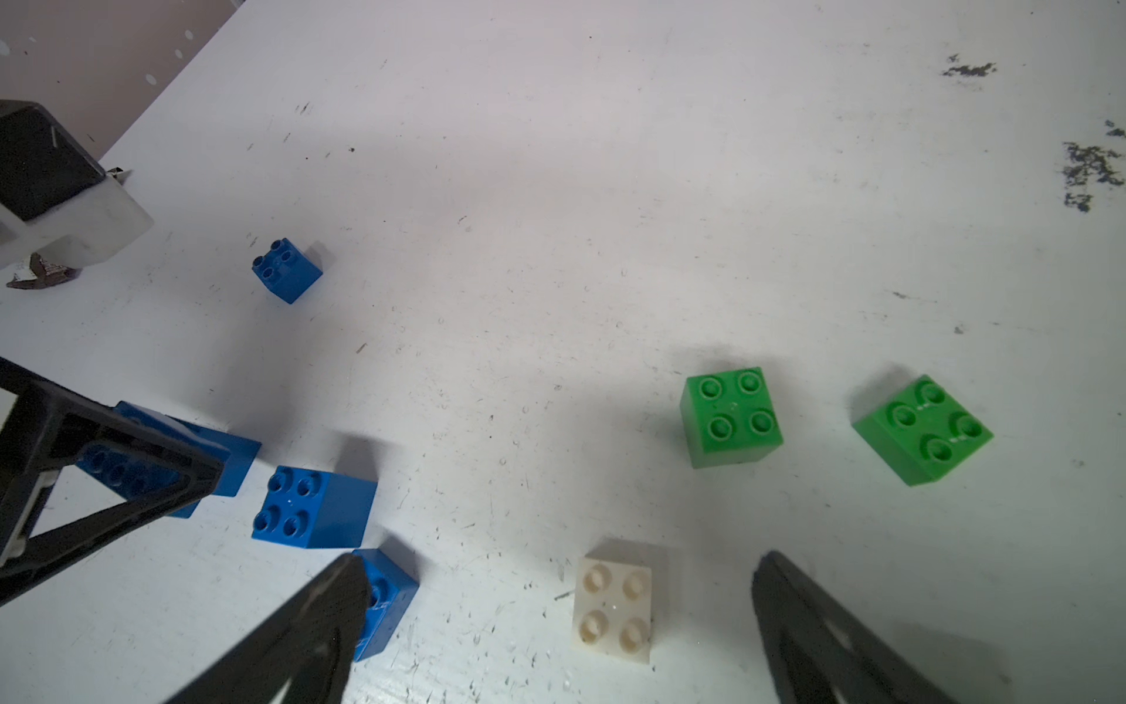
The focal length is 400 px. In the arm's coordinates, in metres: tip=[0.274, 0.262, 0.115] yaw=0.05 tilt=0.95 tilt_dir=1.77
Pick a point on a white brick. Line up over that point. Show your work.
White brick: pixel (613, 601)
Going straight down, the gripper lands at: (603, 569)
Error right in the picture ≈ 0.003 m
Error up in the picture ≈ -0.011 m
Picture right, in the arm's axes = (cos(yaw), sin(yaw)) = (cos(0.05), sin(0.05)) = (0.999, 0.050)
Picture up, in the arm's axes = (-sin(yaw), cos(yaw)) = (-0.050, 0.999)
Move = error right * picture right + error up * picture up = 0.003 * (0.999, 0.050) + (-0.011) * (-0.050, 0.999) = (0.004, -0.011) m
Goal = tip + move = (0.274, 0.262) + (0.004, -0.011) = (0.278, 0.251) m
Distance to move = sqrt(0.004^2 + (-0.011)^2) = 0.012 m
Lined up already (within 0.02 m)? 0.012 < 0.02, so yes
